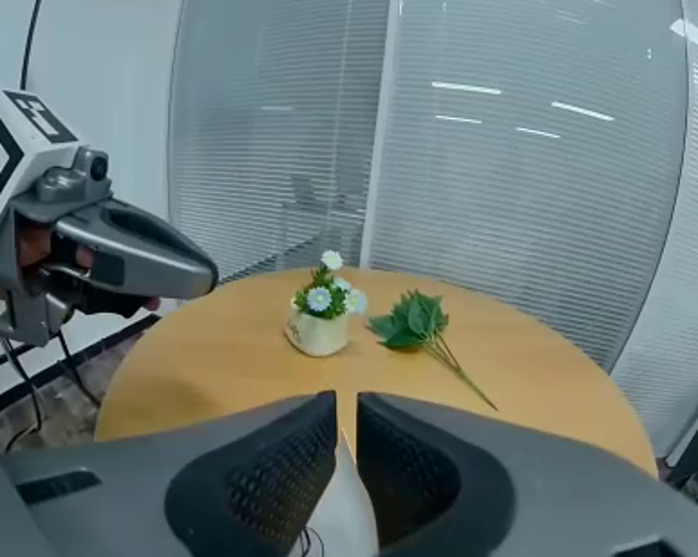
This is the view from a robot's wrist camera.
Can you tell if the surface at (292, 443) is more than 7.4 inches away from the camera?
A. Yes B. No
B.

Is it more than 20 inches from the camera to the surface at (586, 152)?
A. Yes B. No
A.

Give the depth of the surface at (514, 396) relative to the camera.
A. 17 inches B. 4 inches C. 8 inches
A.

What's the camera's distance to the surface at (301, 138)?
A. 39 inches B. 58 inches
A.

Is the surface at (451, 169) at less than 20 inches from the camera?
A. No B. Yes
A.

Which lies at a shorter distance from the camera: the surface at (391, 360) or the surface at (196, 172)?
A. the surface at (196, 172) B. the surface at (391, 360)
B.

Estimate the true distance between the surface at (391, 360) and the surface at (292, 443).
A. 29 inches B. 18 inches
B.

